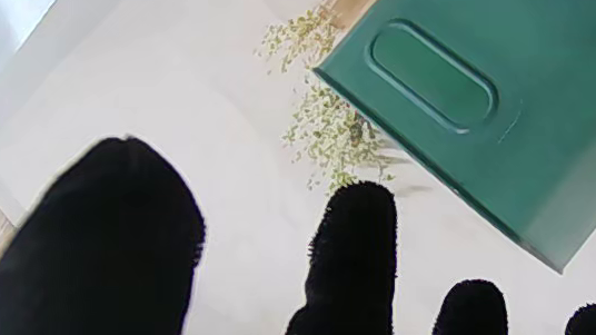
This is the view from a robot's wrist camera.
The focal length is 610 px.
Looking through the camera, the container @ (x=515, y=68) is about 295mm away.
The Euclidean distance from the point at (x=321, y=97) to the container @ (x=515, y=68) measures 549mm.
distance from the point at (x=594, y=287) to the point at (x=136, y=32) is roughly 839mm
The point at (x=594, y=287) is at a depth of 576mm.
The range from the camera to the point at (x=136, y=32) is 1099mm.
Of the two, the point at (x=502, y=194) and the point at (x=321, y=97), the farther is the point at (x=321, y=97).
